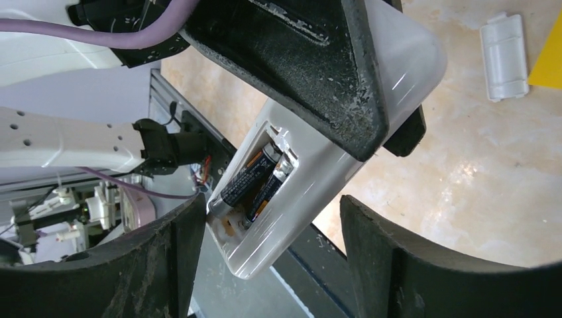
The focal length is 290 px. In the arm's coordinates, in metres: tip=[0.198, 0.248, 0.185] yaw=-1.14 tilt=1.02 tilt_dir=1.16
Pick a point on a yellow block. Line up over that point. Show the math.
Yellow block: at (545, 76)
Going straight down, the gripper lands at: (273, 200)
Error right in the image ≈ 0.085 m
Error up in the image ≈ 0.069 m
Image right, in the arm's axes = (cos(yaw), sin(yaw)) = (cos(-1.14), sin(-1.14)) = (0.418, -0.909)
Image up, in the arm's axes = (-sin(yaw), cos(yaw)) = (0.909, 0.418)
Move = error right · image right + error up · image up = 0.085 · (0.418, -0.909) + 0.069 · (0.909, 0.418) = (0.098, -0.048) m
Target = tip + move = (0.198, 0.248) + (0.098, -0.048) = (0.296, 0.200) m
Length of the move = √(0.098² + (-0.048)²) = 0.109 m
Lined up before the move (within 0.02 m)? 0.109 ≥ 0.02, so no
